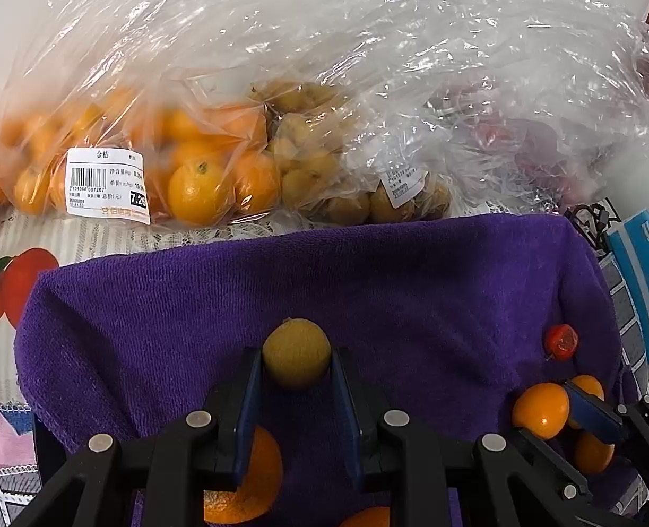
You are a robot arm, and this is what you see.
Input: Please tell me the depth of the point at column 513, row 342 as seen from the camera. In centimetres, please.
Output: 16.3 cm
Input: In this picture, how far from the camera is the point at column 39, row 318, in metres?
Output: 0.085 m
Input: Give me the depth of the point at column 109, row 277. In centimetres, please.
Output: 10.4 cm
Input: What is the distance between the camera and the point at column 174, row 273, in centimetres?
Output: 11.4 cm
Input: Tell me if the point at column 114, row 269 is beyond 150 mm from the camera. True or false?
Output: false
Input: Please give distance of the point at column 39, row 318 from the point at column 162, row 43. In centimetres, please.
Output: 13.1 cm
